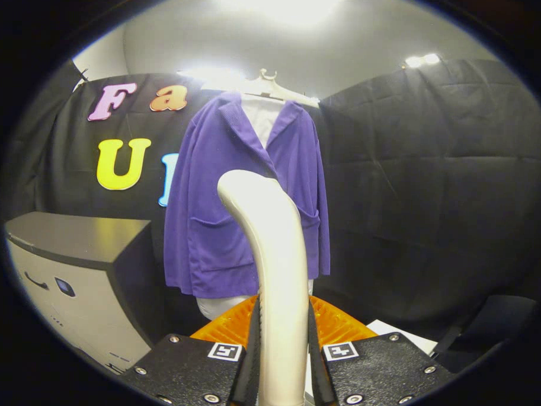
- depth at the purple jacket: 0.418 meters
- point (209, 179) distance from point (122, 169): 0.716 meters
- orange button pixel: can't see any orange button
